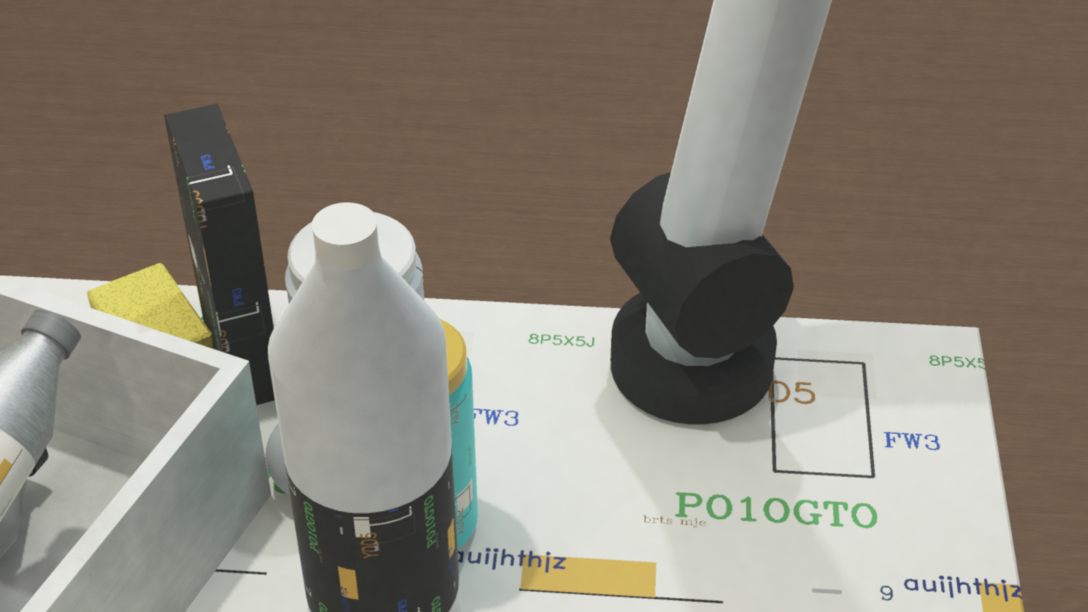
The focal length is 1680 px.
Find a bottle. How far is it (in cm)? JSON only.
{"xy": [366, 429], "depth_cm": 81.2}
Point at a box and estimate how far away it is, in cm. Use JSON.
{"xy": [223, 239], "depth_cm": 101.9}
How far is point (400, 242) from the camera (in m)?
1.046
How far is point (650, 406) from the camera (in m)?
1.106
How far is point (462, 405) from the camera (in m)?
0.950
